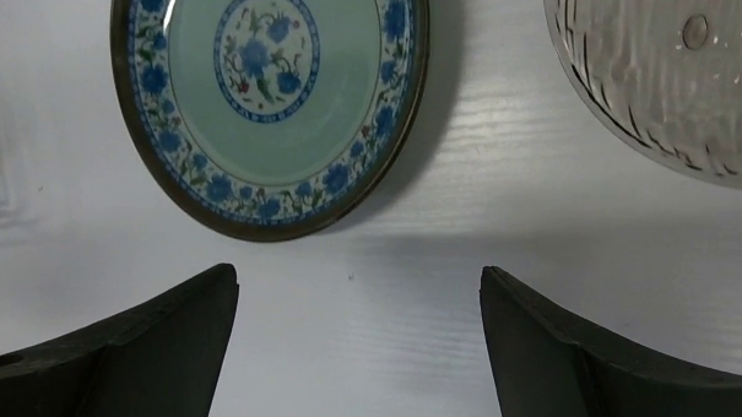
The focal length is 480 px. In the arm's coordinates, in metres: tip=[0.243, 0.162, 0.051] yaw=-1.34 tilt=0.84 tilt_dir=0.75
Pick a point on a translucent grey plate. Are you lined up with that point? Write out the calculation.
Translucent grey plate: at (651, 5)
Going straight down, the gripper lands at: (409, 251)
Error right in the image ≈ 0.074 m
Error up in the image ≈ 0.080 m
Image right, in the arm's axes = (cos(yaw), sin(yaw)) = (cos(-1.34), sin(-1.34)) = (0.229, -0.973)
Image up, in the arm's axes = (-sin(yaw), cos(yaw)) = (0.973, 0.229)
Move = error right · image right + error up · image up = 0.074 · (0.229, -0.973) + 0.080 · (0.973, 0.229) = (0.095, -0.054) m
New position = tip + move = (0.243, 0.162) + (0.095, -0.054) = (0.338, 0.108) m
Length of the move = √(0.095² + (-0.054)²) = 0.109 m
Lined up (within 0.02 m)? 0.109 ≥ 0.02, so no
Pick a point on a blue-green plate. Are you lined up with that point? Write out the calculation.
Blue-green plate: at (270, 50)
Going straight down, the gripper lands at: (409, 251)
Error right in the image ≈ -0.059 m
Error up in the image ≈ 0.077 m
Image right, in the arm's axes = (cos(yaw), sin(yaw)) = (cos(-1.34), sin(-1.34)) = (0.229, -0.973)
Image up, in the arm's axes = (-sin(yaw), cos(yaw)) = (0.973, 0.229)
Move = error right · image right + error up · image up = -0.059 · (0.229, -0.973) + 0.077 · (0.973, 0.229) = (0.061, 0.075) m
New position = tip + move = (0.243, 0.162) + (0.061, 0.075) = (0.304, 0.237) m
Length of the move = √(0.061² + 0.075²) = 0.097 m
Lined up (within 0.02 m)? 0.097 ≥ 0.02, so no
